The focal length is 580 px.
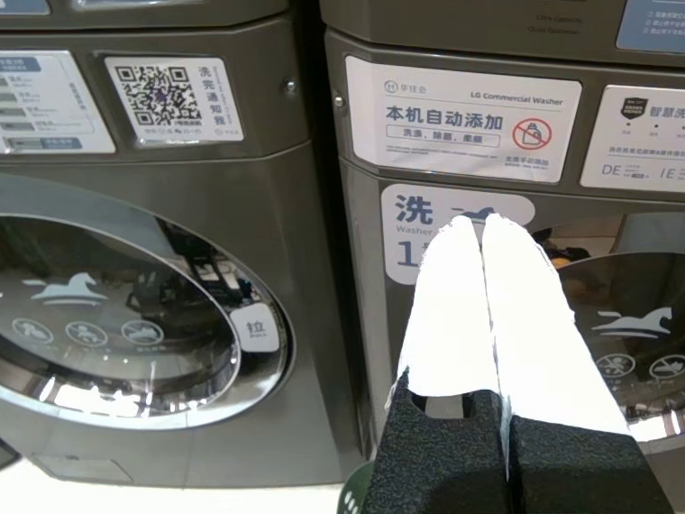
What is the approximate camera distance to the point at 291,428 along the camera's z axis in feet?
3.40

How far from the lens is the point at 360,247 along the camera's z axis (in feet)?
2.18

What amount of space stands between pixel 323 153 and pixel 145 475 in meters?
0.89

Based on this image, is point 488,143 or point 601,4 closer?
point 601,4

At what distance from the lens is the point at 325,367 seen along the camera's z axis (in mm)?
900

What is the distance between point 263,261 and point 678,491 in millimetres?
923

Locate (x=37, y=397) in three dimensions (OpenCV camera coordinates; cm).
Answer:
(-46.6, 21.8, 98.0)

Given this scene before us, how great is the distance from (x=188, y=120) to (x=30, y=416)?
727mm

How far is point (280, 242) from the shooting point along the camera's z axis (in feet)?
2.26

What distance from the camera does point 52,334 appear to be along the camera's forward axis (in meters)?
0.88

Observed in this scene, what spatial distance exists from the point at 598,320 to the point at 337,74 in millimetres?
435

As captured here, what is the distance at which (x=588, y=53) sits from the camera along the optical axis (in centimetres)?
41.7

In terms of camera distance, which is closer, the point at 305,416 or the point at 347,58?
the point at 347,58

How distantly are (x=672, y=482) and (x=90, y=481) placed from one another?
3.808ft

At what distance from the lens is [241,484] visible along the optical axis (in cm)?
123.3

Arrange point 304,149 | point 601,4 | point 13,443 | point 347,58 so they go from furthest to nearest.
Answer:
point 13,443, point 304,149, point 347,58, point 601,4

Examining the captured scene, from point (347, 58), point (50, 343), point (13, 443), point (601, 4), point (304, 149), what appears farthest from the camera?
point (13, 443)

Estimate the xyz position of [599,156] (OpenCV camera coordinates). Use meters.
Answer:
(0.227, -0.089, 0.485)

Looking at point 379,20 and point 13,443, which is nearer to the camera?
point 379,20

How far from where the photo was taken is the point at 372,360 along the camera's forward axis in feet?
2.78

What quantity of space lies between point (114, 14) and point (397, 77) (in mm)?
228

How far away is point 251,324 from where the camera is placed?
806mm

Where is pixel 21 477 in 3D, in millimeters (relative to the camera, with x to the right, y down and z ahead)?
(-667, 466, 1334)
